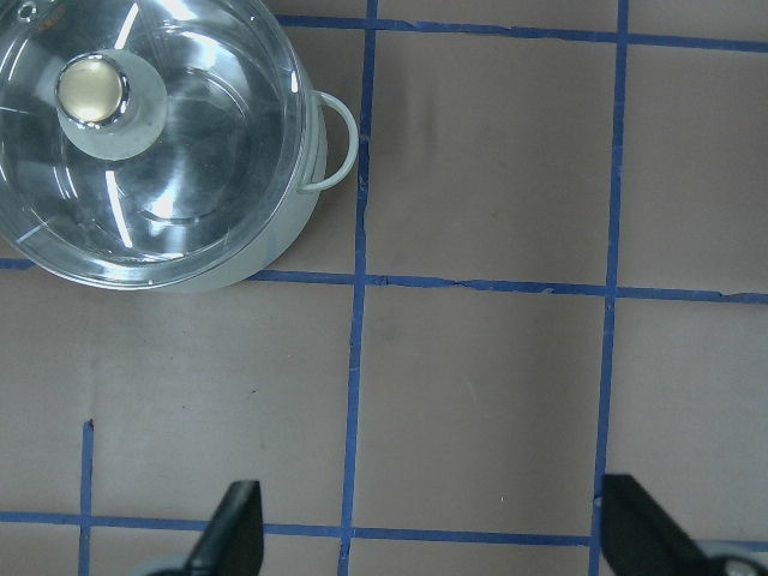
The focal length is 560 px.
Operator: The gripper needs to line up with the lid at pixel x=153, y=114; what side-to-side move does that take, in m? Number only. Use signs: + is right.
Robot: -0.157
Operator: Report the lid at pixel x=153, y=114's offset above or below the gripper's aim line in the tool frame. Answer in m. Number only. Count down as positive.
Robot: -0.144
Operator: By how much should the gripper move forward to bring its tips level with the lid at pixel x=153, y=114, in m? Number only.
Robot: 0.202
